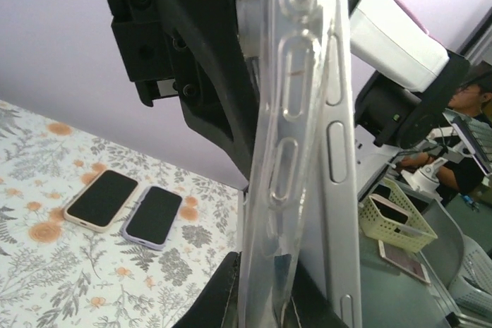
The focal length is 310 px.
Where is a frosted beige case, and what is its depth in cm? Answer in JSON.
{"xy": [70, 218], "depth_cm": 49.0}
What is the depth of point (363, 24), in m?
0.271
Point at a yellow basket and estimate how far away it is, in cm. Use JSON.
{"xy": [382, 228], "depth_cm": 85.7}
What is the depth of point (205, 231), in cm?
61.4
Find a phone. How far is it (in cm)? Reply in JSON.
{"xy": [92, 209], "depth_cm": 51.9}
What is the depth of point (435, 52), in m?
0.332
